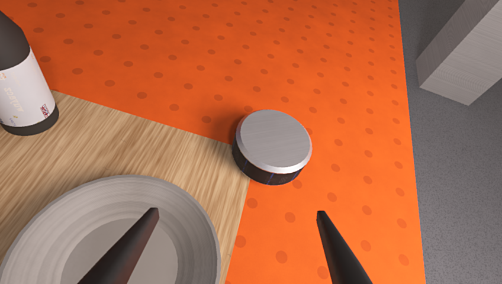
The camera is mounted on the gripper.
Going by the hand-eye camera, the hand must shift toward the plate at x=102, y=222 down.
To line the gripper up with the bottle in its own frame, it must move 0.9 in up.
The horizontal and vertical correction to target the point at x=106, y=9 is 8.8 in left and 3.5 in up.
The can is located 7.1 in from the end effector's fingertips.
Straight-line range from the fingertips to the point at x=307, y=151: 7.7 in.
